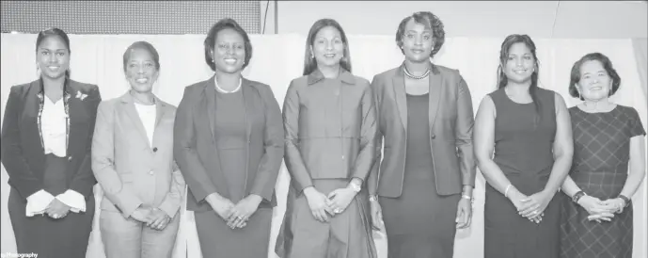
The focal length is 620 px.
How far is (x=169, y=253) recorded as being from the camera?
326cm

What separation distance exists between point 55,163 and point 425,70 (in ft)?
6.69

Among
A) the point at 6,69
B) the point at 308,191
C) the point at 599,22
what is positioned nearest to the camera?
the point at 308,191

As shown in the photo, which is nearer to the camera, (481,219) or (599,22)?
(481,219)

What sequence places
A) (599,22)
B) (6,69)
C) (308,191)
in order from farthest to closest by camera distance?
1. (599,22)
2. (6,69)
3. (308,191)

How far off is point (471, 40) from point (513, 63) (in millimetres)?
937

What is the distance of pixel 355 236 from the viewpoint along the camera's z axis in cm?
314

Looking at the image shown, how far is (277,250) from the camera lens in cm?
325

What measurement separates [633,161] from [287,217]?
1933mm

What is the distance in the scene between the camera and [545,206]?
127 inches

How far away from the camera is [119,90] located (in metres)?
4.12

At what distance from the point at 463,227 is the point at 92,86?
2.22 m

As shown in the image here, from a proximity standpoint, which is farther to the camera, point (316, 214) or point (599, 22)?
point (599, 22)

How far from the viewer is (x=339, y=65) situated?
133 inches

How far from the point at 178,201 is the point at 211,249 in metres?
0.33

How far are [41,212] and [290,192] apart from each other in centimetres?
129

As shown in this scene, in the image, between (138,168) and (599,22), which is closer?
(138,168)

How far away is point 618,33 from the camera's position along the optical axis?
636 centimetres

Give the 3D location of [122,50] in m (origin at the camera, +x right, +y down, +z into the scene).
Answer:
(-1.33, -0.52, 4.11)

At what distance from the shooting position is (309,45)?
3389 mm

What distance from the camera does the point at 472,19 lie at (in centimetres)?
629

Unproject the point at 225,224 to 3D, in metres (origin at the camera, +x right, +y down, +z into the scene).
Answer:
(-0.50, 0.48, 3.15)

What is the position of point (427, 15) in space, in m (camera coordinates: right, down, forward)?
(0.56, -0.62, 3.38)
